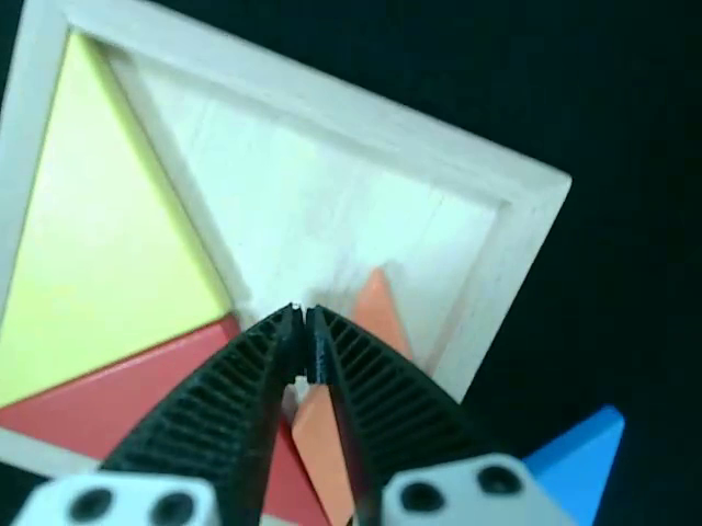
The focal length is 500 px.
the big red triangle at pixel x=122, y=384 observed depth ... 5.0 inches.
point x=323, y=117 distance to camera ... 4.4 inches.
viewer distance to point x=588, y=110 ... 4.5 inches.
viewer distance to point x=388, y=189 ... 4.7 inches.
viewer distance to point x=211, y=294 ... 4.8 inches.
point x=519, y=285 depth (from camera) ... 4.7 inches.
